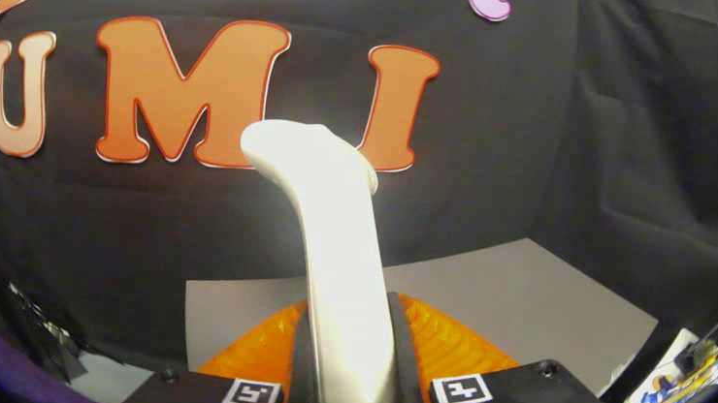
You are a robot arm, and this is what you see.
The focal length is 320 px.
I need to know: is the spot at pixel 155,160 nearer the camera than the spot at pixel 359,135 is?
Yes.
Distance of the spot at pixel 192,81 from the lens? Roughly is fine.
445 mm.
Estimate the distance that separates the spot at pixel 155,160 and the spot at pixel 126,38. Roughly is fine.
264 mm.
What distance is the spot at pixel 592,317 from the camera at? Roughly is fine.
312 mm.
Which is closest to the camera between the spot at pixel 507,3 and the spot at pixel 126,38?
The spot at pixel 126,38.
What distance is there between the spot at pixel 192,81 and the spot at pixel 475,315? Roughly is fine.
571 mm.
